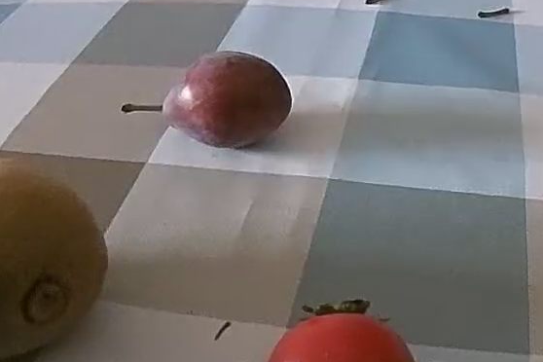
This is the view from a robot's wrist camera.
### To carry something from the dark purple plum over to the kiwi, which direction in the camera image does the arm travel, right or left?
left

### In a frame centered on the dark purple plum with image x pointing right, is the x coordinate of the kiwi negative or positive?
negative

### If the dark purple plum and the kiwi were towed in a line straight toward the camera, would the kiwi be in front?
yes

